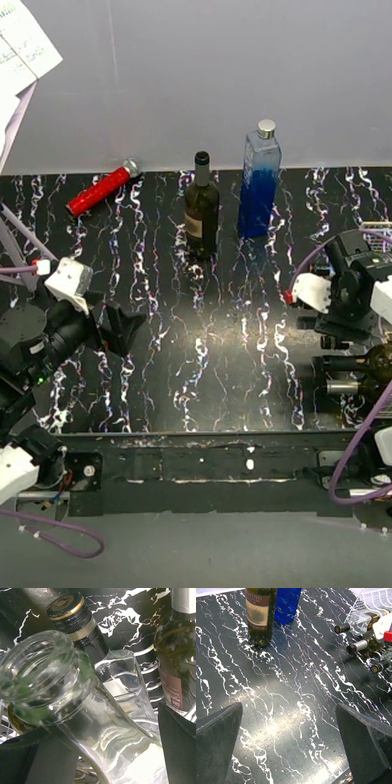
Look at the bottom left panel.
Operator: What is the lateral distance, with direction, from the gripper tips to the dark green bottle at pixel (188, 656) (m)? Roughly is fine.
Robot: 0.06 to the right
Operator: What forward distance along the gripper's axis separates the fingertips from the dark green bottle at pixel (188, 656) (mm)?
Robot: 50
